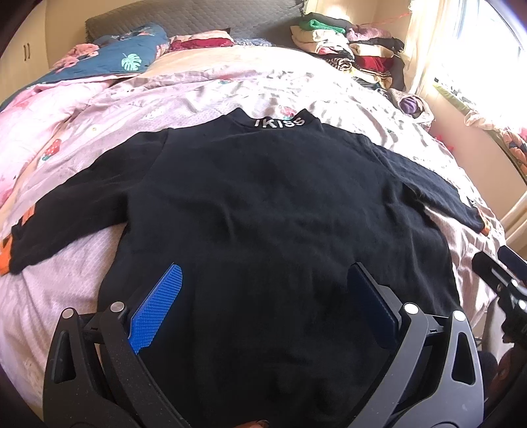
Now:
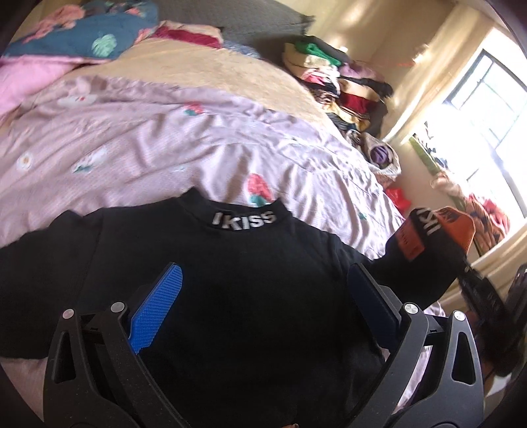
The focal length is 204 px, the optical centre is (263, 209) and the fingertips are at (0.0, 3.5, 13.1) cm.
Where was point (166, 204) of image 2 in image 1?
[217, 119]
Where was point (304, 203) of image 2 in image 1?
[332, 120]
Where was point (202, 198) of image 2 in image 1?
[245, 113]
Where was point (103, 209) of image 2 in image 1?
[168, 128]
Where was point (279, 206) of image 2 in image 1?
[305, 113]
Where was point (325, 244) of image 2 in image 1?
[355, 139]
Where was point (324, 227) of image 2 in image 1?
[352, 131]
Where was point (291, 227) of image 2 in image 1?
[319, 127]
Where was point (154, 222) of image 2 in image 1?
[209, 129]
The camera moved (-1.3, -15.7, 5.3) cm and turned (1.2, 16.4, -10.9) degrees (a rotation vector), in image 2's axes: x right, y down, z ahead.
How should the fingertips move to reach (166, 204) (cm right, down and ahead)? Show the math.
Same point in image 1: (217, 119)
Lens distortion: too large to triangulate
Estimated depth: about 23.1 cm
Right of the camera: about -12.0 cm
Down from the camera: about -0.6 cm
From the fingertips = (right, down, depth) - fingertips = (-12.0, -0.6, 23.1) - (0.0, 3.5, 13.1) = (-12.0, -4.1, 10.0) cm
If I closed now, would that point be between the fingertips? no
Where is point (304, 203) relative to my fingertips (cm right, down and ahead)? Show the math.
Same point in image 1: (332, 120)
Lens distortion: too large to triangulate
Estimated depth: about 38.1 cm
Right of the camera: about 7.9 cm
Down from the camera: about -1.1 cm
From the fingertips = (right, down, depth) - fingertips = (7.9, -1.1, 38.1) - (0.0, 3.5, 13.1) = (7.9, -4.6, 25.0) cm
If I closed now, would that point be between the fingertips? no
